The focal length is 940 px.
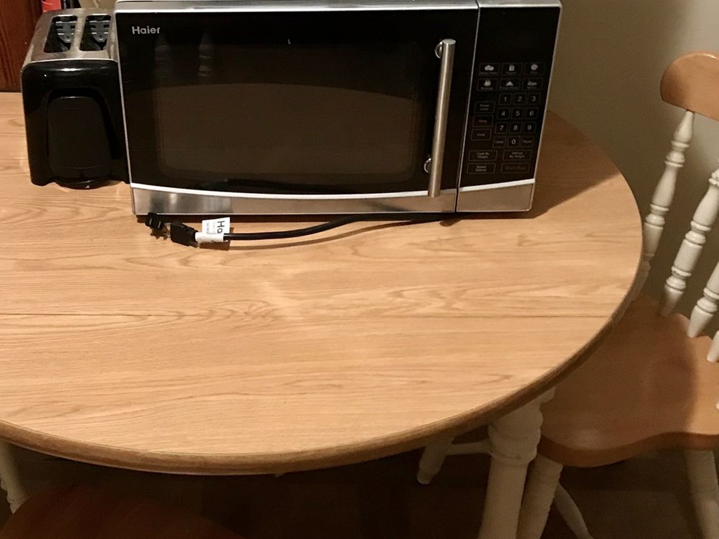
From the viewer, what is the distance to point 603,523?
1.81m

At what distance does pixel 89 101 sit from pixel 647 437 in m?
0.88

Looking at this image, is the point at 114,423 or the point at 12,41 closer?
the point at 114,423

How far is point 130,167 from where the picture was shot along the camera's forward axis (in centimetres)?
113

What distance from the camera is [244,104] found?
1.11 metres

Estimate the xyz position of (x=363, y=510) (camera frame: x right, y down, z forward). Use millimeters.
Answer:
(8, 462, 1795)

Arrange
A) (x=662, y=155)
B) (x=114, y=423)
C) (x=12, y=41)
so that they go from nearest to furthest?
(x=114, y=423), (x=12, y=41), (x=662, y=155)

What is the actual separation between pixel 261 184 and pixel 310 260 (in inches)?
4.6

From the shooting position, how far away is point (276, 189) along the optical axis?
1.16 metres

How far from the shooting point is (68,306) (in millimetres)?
1020

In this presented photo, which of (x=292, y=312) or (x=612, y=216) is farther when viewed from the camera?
(x=612, y=216)

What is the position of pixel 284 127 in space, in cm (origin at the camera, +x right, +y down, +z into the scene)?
(-9, -17, 113)

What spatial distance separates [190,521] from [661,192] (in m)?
0.87

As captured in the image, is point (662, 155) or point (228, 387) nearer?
point (228, 387)

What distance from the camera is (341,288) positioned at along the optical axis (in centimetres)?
108

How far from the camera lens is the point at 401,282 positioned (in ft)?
3.58

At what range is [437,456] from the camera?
1.80m

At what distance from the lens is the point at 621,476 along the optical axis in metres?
1.91

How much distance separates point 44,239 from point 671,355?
3.09ft

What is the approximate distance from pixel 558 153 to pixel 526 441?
421mm

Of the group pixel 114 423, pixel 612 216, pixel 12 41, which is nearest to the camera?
pixel 114 423

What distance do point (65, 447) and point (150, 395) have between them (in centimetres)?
10

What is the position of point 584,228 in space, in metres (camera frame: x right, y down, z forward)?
(0.27, -0.05, 1.20)
